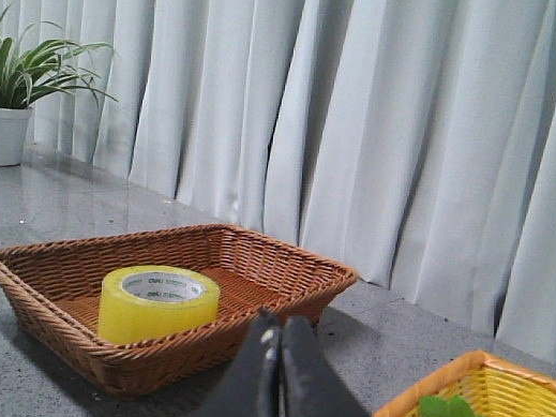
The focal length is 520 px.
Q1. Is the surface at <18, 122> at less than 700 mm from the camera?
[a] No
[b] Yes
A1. a

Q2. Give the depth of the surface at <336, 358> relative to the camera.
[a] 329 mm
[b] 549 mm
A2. b

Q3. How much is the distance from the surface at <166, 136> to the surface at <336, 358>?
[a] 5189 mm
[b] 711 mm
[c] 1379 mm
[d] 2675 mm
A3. b

